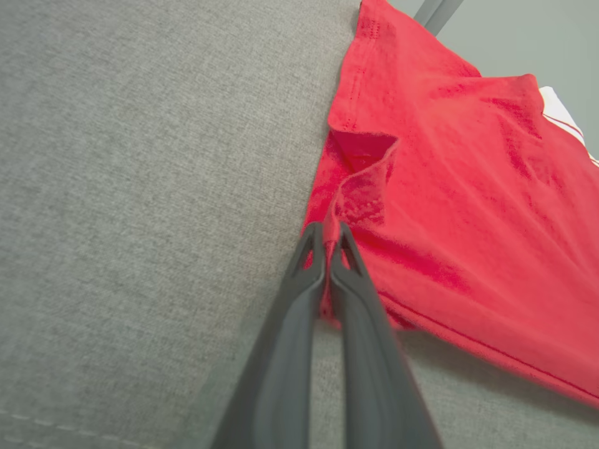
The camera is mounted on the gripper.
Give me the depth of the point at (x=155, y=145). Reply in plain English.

Looking through the camera, the point at (x=155, y=145) is about 12.7cm away.

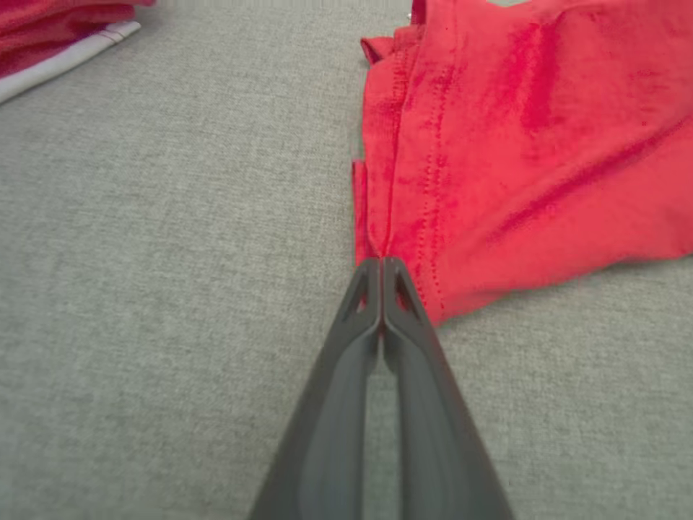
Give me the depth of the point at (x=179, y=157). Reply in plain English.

Looking through the camera, the point at (x=179, y=157) is about 13.7cm away.

